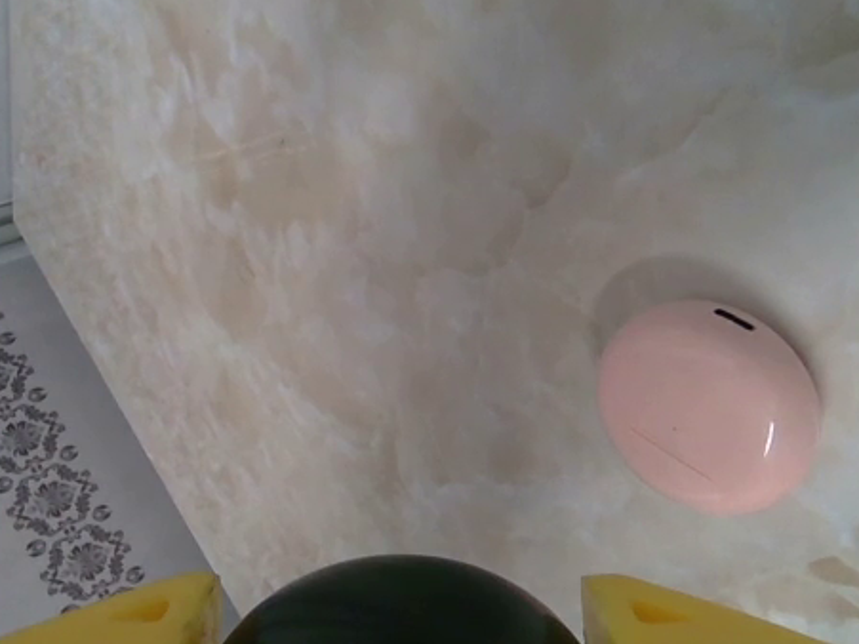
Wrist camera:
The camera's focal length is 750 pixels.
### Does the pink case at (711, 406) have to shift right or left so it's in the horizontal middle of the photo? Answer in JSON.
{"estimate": "left"}

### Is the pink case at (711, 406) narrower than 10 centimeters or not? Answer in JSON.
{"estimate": true}

